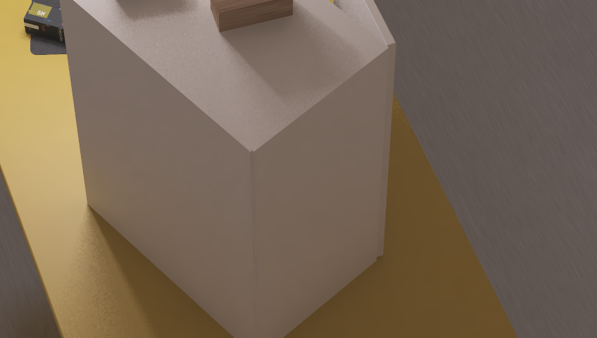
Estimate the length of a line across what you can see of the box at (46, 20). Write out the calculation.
Actual size ≈ 5.4 cm
Edges: (42, 36), (50, 6)
Size in the image = √((50 - 42)² + (36 - 6)²) = 31 px
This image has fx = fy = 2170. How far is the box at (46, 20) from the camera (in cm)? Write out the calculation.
Distance from the camera = focal length × actual size / size in the image = 2170 × 5.4 / 31 = 378.0 cm
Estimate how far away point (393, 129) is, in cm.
367.7
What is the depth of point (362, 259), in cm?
347.7
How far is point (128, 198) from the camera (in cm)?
342.9
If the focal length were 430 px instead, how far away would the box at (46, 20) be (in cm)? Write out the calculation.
Distance from the camera = focal length × actual size / size in the image = 430 × 5.4 / 31 = 74.9 cm
